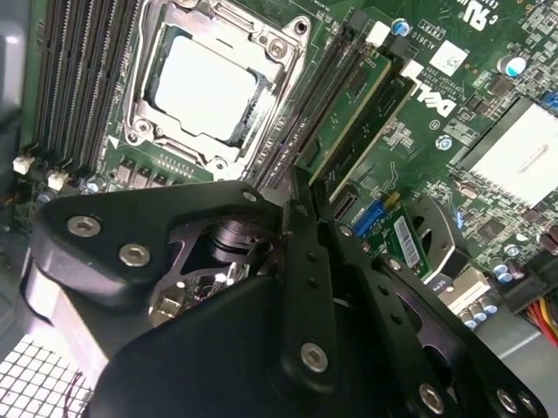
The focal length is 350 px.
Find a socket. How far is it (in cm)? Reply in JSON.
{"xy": [209, 84], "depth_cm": 16.8}
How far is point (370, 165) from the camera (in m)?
0.191
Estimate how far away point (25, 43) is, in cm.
17.3
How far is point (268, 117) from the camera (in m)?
0.179
